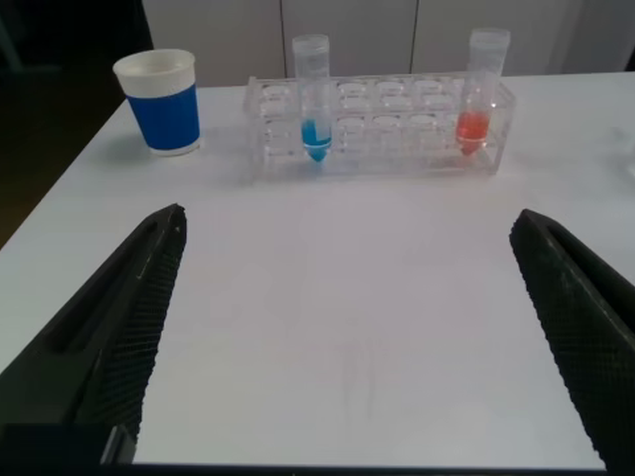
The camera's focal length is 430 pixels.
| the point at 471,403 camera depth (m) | 0.24 |
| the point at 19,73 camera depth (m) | 2.77 |
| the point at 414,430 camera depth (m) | 0.23 |
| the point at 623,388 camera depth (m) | 0.08 |
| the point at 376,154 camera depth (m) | 0.41 |
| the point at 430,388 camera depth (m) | 0.25 |
